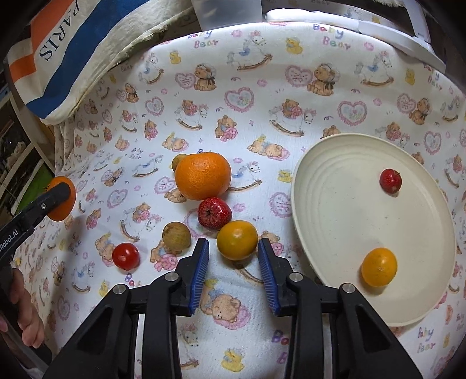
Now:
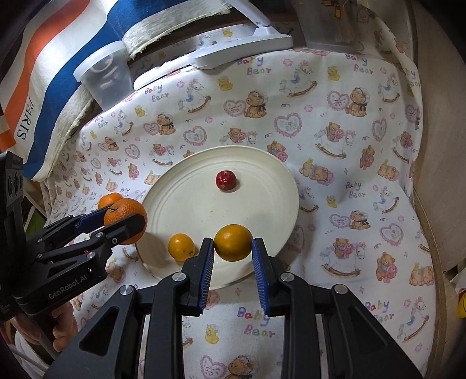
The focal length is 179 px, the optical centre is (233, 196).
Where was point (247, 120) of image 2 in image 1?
[409, 122]
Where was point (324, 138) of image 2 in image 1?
[450, 165]
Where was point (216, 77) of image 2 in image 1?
[406, 65]
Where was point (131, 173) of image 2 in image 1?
[222, 130]
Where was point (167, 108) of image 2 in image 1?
[339, 62]
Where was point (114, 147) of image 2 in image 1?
[205, 86]
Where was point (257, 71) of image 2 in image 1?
[434, 83]
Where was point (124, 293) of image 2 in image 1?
on the gripper
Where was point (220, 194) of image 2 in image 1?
[385, 196]
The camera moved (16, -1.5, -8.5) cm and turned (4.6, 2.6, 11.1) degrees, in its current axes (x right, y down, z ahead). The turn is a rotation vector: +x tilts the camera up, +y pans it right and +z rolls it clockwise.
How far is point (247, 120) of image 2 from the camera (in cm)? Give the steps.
Match in image 1: (409, 122)
Lens distortion: too large to triangulate
Depth by eye: about 21.6 cm
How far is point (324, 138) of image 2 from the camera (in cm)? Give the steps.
Match in image 1: (450, 165)
Lens distortion: too large to triangulate
Depth by eye: about 19.3 cm
